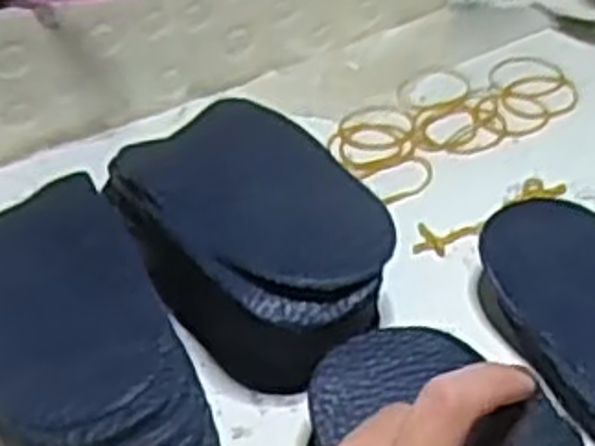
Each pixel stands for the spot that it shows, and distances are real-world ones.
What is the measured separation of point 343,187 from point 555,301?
0.100 meters

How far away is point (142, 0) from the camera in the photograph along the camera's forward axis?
1.904 ft

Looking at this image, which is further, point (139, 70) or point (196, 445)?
point (139, 70)

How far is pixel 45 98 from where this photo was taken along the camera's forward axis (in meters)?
0.590

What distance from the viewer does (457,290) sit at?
1.635 ft

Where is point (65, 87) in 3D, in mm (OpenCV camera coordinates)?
(-119, -69, 590)

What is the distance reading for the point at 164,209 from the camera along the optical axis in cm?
47.3

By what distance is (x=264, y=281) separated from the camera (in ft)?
1.421

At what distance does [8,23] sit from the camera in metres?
0.550

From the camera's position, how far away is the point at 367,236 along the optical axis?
0.452 meters

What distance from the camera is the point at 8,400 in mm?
400

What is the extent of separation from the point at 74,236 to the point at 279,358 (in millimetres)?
102

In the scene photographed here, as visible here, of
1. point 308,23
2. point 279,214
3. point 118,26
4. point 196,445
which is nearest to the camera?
point 196,445

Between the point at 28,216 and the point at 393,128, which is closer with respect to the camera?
the point at 28,216

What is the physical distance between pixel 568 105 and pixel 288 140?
177 millimetres

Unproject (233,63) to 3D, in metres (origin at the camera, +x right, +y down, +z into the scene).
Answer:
(-0.036, -0.089, 0.633)

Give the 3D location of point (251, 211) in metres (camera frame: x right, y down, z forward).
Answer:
(-0.019, -0.005, 0.466)

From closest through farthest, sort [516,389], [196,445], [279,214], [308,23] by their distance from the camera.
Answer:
[516,389], [196,445], [279,214], [308,23]

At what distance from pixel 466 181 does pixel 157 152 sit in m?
0.155

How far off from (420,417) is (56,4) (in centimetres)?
33.4

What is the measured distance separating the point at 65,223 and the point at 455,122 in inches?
9.01

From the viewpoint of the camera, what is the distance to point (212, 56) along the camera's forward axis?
0.624 meters

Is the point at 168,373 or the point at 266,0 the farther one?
the point at 266,0
